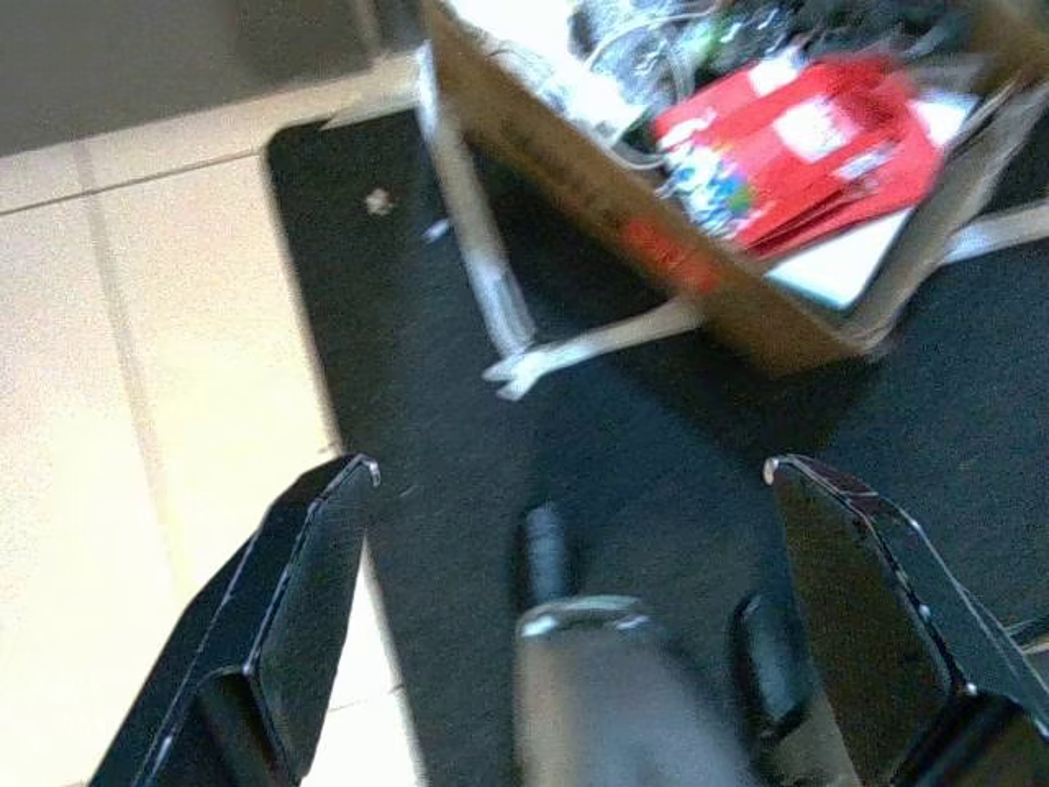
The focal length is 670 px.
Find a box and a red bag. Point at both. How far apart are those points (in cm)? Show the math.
Box: pixel (676, 250), depth ~ 58.4 cm
Red bag: pixel (781, 168), depth ~ 54.4 cm
Offset across the image ~ 9.8 cm
Depth offset = 58.4 - 54.4 = 4.0 cm
Distance = sqrt(offset across the image**2 + depth offset**2) = sqrt(9.8**2 + 4.0**2) = 10.6 cm
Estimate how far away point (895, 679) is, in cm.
7.4
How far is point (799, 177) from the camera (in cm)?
53.9
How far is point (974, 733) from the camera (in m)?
0.066
